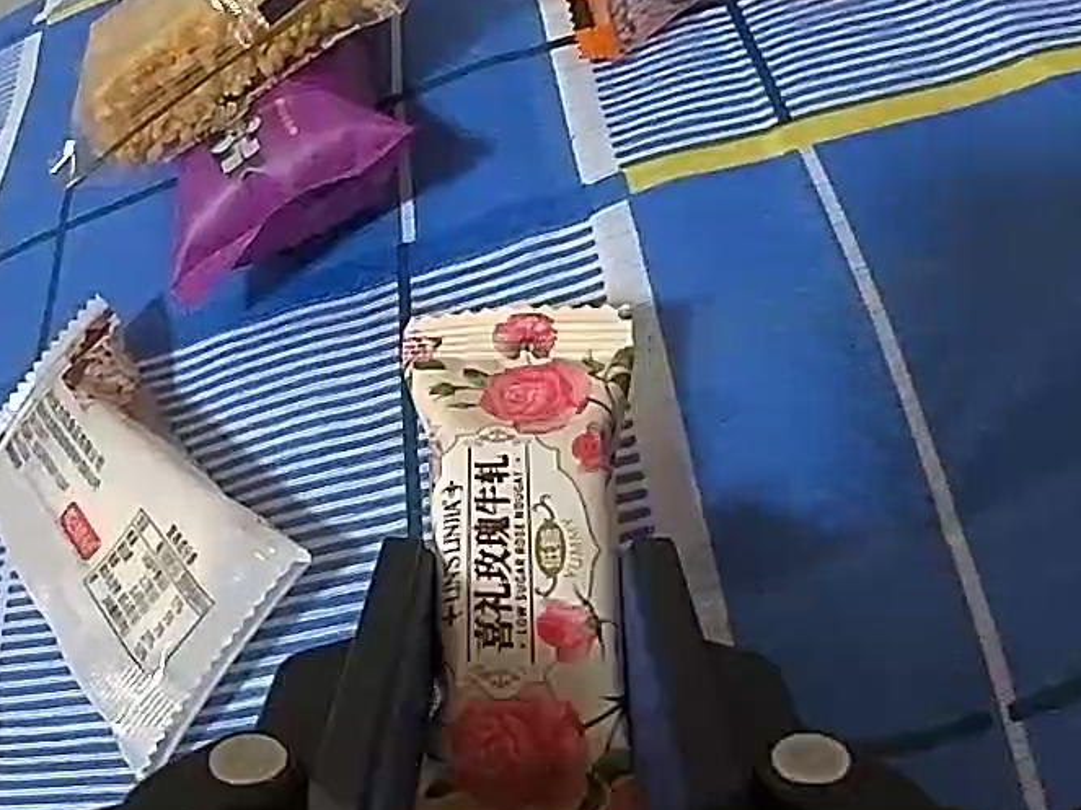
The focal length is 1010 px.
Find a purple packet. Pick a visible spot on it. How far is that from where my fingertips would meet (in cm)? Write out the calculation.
Where the fingertips would meet: pixel (531, 573), depth ≈ 12.9 cm
Purple packet: pixel (315, 152), depth ≈ 18.2 cm
Forward = object depth - fingertip depth = 18.2 - 12.9 = 5.3 cm
Right of the fingertips ≈ -4.0 cm
Down from the fingertips ≈ -6.3 cm
Total distance = √(forward² + right² + down²) = √(5.3² + (-4.0)² + (-6.3)²) = 9.2 cm
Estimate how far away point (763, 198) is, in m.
0.17
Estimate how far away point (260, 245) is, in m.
0.19
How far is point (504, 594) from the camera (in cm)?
11.1
